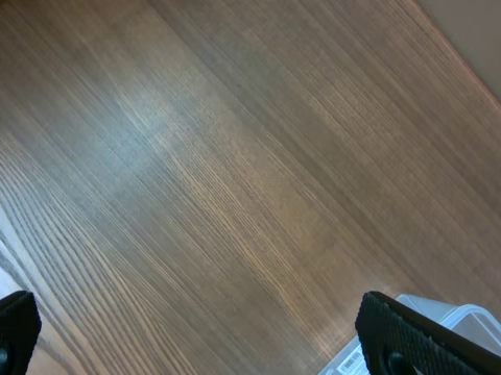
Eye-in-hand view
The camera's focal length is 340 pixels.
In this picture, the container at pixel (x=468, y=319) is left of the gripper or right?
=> right
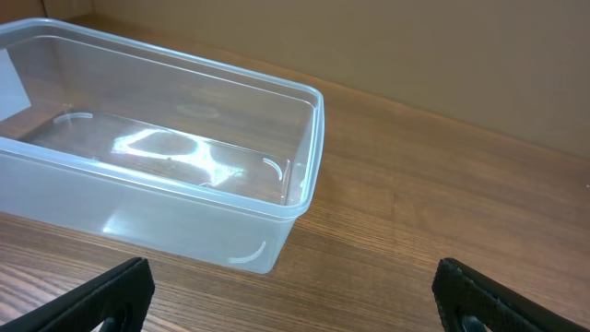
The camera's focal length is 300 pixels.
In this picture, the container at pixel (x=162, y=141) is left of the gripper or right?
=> left
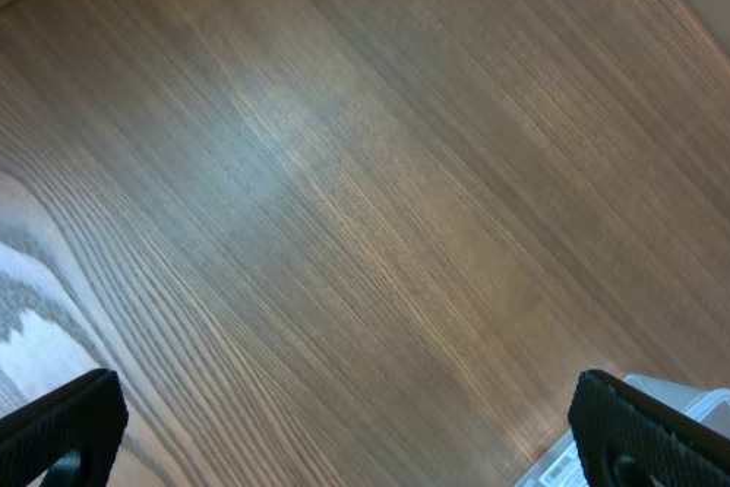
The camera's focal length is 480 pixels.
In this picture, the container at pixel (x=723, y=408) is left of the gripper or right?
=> right
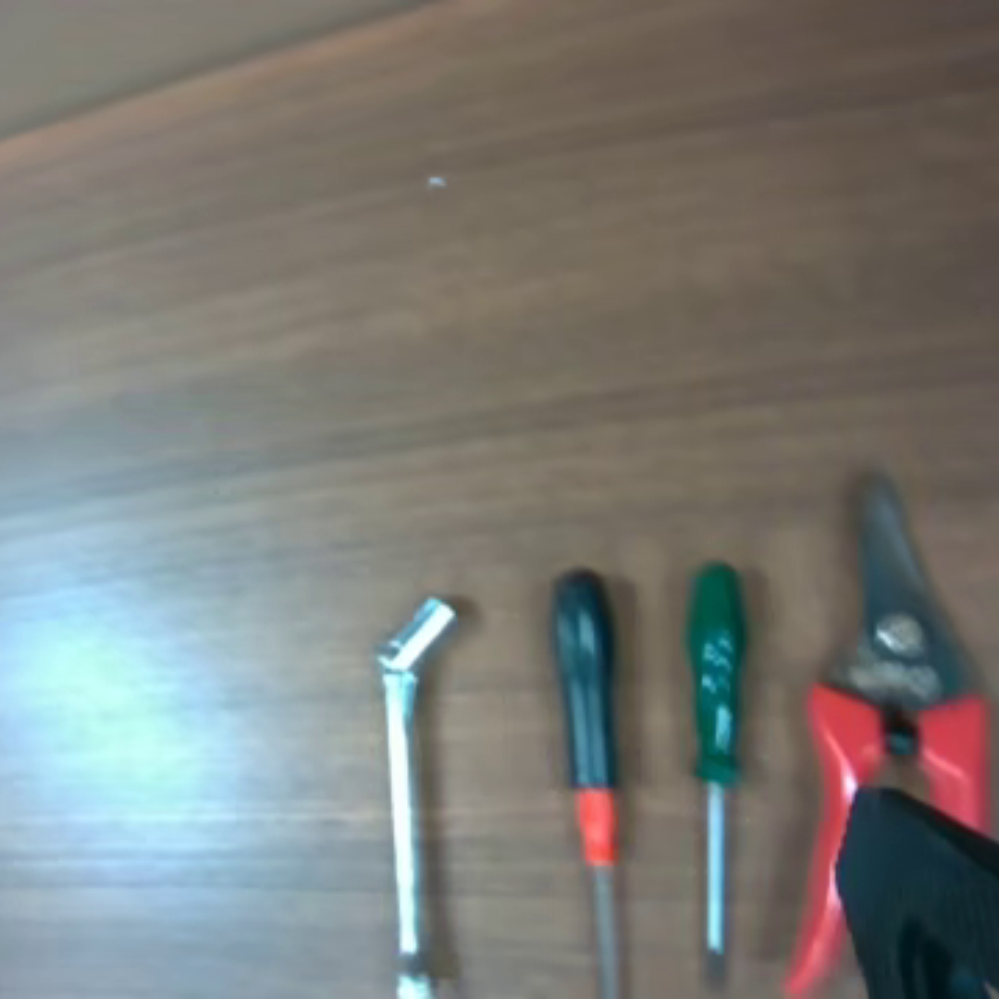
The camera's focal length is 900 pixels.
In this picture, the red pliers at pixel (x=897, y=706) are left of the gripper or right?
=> right
